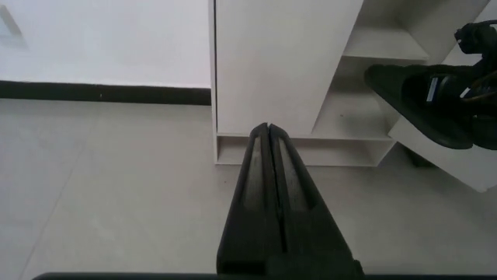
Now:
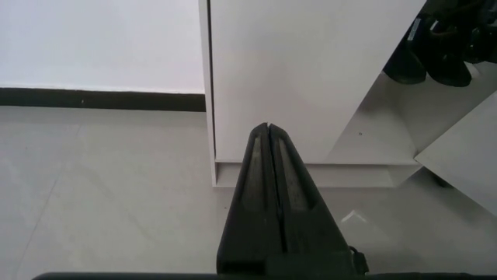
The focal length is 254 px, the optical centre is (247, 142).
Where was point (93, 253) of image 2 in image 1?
[111, 217]
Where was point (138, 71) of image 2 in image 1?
[151, 67]
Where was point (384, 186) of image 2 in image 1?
[366, 164]
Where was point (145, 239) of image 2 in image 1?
[156, 207]
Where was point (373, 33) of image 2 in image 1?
[335, 18]
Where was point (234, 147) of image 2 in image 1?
[233, 120]
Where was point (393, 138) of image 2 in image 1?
[368, 119]
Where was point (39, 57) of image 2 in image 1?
[68, 56]
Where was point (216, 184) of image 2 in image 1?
[217, 161]
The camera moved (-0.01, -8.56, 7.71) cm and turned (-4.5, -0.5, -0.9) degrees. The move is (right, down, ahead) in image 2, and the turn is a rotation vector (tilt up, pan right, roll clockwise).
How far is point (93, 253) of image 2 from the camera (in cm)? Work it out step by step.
Match in image 1: (111, 217)
Lens distortion: small
Without the rotation = (111, 217) rotated by (4.5, 0.5, 0.9) degrees = (115, 193)
Parallax in y = 193 − 253 = -60 px
Pixels from centre = 193 − 142 = 51 px
Depth = (focal length × move down − pixels from centre × move ahead) / parallax = (254 × (-8.56) − 51 × 7.71) / (-60) = (-2174.24 − 393.21) / (-60) = -2567.45 / (-60) = 42.8 cm
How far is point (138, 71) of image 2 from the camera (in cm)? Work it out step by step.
Match in image 1: (151, 67)
Lens distortion: small
Without the rotation = (151, 67) rotated by (4.5, 0.5, 0.9) degrees = (152, 44)
Parallax in y = 44 − 71 = -27 px
Pixels from centre = 44 − 142 = -98 px
Depth = (focal length × move down − pixels from centre × move ahead) / parallax = (254 × (-8.56) − (-98) × 7.71) / (-27) = (-2174.24 − (-755.58)) / (-27) = -1418.66 / (-27) = 52.5 cm
